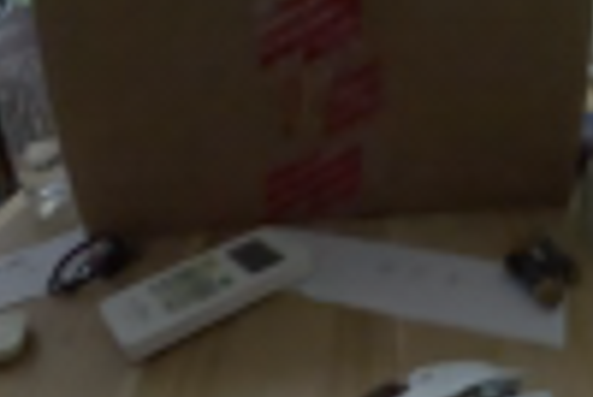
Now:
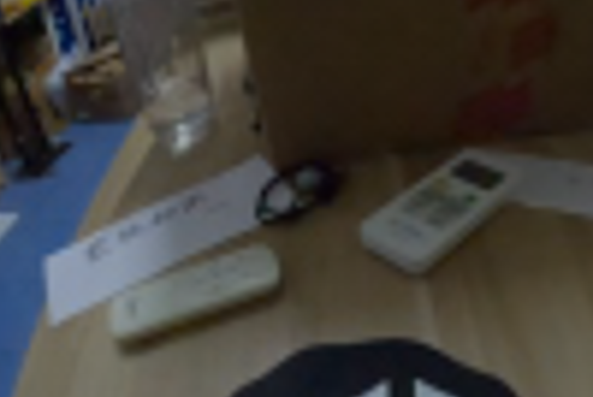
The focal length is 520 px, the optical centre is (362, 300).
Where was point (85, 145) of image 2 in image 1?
hidden
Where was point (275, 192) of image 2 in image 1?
[72, 261]
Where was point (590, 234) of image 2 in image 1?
[369, 333]
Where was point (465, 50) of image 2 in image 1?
[268, 113]
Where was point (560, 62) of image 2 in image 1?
[394, 125]
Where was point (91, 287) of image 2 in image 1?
out of view
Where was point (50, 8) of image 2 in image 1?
hidden
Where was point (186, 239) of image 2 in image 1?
out of view
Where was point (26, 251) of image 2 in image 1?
out of view
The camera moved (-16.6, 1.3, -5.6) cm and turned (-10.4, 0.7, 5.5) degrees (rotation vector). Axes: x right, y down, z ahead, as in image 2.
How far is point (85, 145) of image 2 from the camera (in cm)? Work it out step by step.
Same point in image 1: hidden, so can't triangulate
Estimated depth ≈ 213.5 cm
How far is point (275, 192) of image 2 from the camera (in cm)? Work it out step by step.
Same point in image 1: (72, 261)
Lens distortion: too large to triangulate
Estimated depth ≈ 40.8 cm
